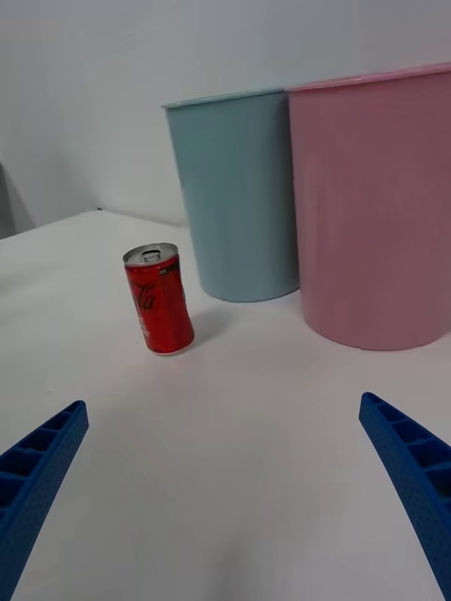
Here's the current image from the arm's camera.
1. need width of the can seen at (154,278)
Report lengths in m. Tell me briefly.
The can seen at (154,278) is roughly 0.047m across.
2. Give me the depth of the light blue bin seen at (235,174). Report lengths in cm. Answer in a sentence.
The light blue bin seen at (235,174) sits 36.9cm from the camera.
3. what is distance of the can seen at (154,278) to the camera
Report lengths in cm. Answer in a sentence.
The can seen at (154,278) has a depth from the camera of 32.8cm.
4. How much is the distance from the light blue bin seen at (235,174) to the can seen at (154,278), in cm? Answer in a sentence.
Measured point to point, the light blue bin seen at (235,174) and the can seen at (154,278) are 13.6cm apart.
